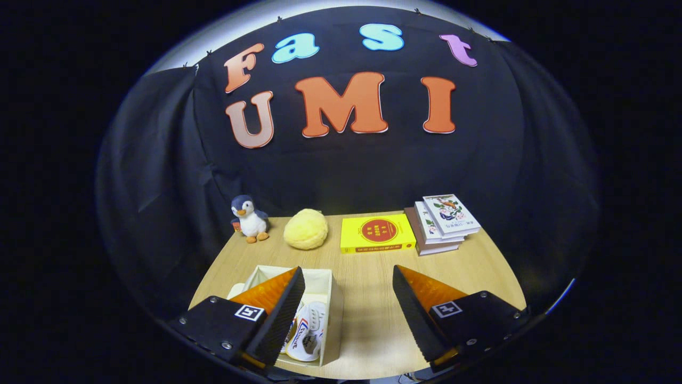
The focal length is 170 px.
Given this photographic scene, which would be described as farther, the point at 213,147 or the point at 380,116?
the point at 213,147

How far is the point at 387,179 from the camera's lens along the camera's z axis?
762 millimetres

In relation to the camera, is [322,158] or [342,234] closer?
[342,234]

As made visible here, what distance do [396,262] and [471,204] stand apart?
616mm

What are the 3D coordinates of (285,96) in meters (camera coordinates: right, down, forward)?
(-0.264, -0.498, 0.589)

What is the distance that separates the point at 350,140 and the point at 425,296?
697 millimetres

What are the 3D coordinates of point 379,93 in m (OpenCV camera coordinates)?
(0.126, -0.475, 0.562)

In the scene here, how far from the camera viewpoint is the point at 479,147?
625 mm

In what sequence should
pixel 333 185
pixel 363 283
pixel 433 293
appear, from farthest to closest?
1. pixel 333 185
2. pixel 363 283
3. pixel 433 293

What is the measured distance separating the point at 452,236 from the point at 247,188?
1012 mm

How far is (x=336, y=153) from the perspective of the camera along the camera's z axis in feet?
2.380

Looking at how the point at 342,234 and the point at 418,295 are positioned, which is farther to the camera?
the point at 342,234

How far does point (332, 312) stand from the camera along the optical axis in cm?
26.2

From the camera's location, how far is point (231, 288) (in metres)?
0.407

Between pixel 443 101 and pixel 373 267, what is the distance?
77.9cm

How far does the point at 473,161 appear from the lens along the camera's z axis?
0.666m

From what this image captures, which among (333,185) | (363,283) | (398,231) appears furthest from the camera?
(333,185)

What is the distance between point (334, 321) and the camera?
0.262 meters

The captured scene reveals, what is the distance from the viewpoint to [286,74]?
52.7cm

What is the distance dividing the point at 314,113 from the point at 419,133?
44.3 centimetres

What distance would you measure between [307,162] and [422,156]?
0.509 meters

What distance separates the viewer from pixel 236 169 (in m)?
0.820

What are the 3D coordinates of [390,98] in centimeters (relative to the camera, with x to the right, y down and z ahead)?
(16.9, -45.4, 57.2)
